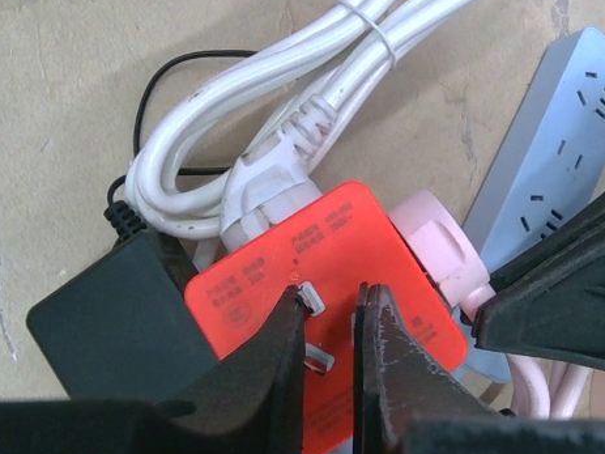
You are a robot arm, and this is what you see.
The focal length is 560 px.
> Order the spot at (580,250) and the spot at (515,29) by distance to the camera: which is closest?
the spot at (580,250)
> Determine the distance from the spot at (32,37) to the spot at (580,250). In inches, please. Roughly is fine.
Around 8in, point to point.
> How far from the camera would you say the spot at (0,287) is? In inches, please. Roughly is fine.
About 8in from the camera.
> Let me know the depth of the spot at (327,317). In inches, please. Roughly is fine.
It's about 6in away.
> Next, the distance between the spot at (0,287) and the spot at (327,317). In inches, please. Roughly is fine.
roughly 5in
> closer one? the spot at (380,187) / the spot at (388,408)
The spot at (388,408) is closer.
